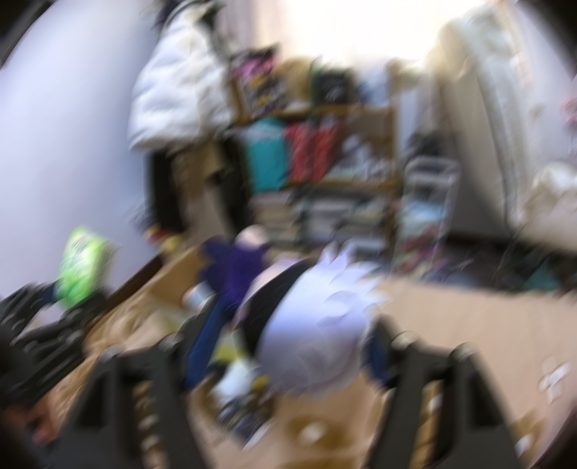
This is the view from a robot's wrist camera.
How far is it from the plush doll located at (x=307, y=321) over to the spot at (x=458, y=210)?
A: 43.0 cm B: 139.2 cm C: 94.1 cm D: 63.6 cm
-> B: 139.2 cm
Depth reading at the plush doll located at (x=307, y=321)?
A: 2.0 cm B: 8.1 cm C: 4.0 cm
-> B: 8.1 cm
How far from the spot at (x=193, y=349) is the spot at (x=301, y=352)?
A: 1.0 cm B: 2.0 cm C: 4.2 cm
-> C: 4.2 cm
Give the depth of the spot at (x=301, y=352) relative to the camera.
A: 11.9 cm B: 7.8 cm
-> B: 7.8 cm
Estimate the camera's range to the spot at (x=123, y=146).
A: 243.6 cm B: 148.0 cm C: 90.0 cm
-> C: 90.0 cm
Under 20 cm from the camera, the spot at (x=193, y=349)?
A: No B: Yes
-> B: Yes
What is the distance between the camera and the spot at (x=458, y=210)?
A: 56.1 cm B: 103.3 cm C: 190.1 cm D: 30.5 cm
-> B: 103.3 cm
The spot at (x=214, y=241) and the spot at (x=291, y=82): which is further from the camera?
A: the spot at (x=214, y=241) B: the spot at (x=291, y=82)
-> B: the spot at (x=291, y=82)
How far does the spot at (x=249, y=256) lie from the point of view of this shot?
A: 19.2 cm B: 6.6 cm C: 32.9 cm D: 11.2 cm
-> D: 11.2 cm
